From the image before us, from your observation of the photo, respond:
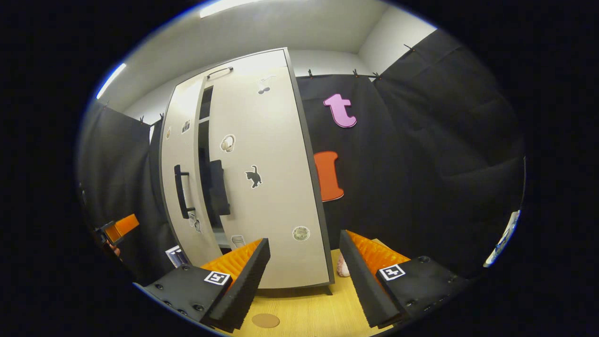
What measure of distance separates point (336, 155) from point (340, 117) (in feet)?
0.96

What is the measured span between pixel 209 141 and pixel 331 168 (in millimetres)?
655

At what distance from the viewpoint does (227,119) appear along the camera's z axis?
405mm

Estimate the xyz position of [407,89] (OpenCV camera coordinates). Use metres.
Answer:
(0.722, -0.606, 0.683)

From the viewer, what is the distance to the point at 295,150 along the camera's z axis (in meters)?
0.39

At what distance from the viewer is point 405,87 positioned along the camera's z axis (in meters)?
0.69

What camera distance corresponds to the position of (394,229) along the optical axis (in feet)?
2.70

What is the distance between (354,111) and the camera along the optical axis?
0.90 m

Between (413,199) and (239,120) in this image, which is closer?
(239,120)

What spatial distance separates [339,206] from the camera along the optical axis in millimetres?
847

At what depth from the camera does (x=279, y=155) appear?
39.1 centimetres

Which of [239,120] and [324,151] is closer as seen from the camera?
[239,120]

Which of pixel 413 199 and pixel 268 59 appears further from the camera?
pixel 413 199

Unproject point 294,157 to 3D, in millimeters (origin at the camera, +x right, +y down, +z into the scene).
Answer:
(-13, -31, 389)

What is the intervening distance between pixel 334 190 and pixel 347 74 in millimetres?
1033

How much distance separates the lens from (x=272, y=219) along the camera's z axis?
0.38m

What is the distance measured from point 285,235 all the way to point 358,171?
0.66 m

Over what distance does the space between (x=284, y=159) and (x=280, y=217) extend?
0.17 meters

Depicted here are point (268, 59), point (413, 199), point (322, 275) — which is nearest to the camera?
point (322, 275)

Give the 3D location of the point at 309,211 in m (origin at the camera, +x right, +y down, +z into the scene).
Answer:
(0.025, 0.127, 0.377)

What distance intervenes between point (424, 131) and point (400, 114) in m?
0.23

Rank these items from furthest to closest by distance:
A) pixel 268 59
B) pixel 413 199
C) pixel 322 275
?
1. pixel 413 199
2. pixel 268 59
3. pixel 322 275

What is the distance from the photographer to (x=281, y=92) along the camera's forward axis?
1.331 feet
